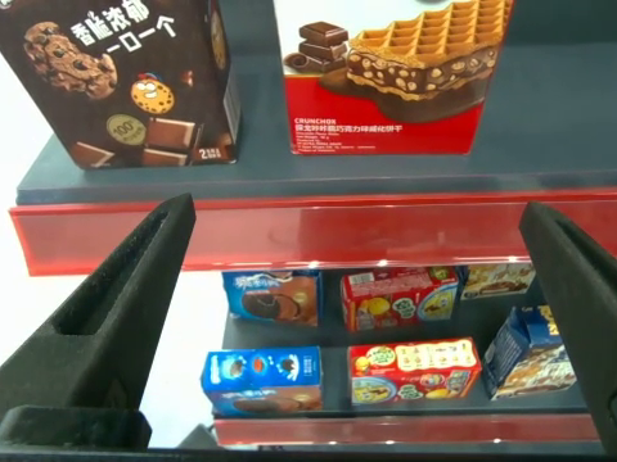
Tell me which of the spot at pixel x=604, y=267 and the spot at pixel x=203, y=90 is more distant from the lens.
spot at pixel x=203, y=90
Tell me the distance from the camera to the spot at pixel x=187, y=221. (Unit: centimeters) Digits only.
12.2
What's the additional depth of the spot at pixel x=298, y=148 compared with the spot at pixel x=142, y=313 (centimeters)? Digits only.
13.1
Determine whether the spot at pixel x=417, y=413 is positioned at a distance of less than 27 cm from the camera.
no
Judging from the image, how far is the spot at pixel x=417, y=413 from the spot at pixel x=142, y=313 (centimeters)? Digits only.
48.2
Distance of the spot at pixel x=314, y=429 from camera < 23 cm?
no
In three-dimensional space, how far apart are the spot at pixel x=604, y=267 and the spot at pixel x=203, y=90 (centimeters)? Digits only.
17.3
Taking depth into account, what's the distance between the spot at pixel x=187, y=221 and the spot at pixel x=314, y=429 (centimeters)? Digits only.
45.6
